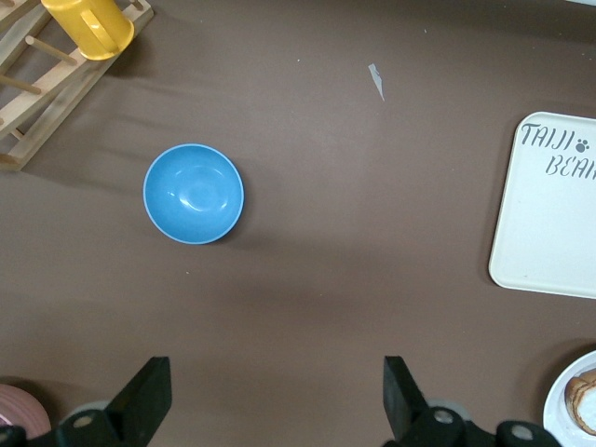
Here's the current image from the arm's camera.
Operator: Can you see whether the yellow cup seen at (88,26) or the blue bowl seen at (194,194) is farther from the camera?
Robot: blue bowl
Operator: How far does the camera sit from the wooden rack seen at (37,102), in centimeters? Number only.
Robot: 45.2
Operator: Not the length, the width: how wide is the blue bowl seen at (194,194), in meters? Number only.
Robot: 0.137
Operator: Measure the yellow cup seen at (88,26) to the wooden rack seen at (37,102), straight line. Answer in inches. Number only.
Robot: 4.9
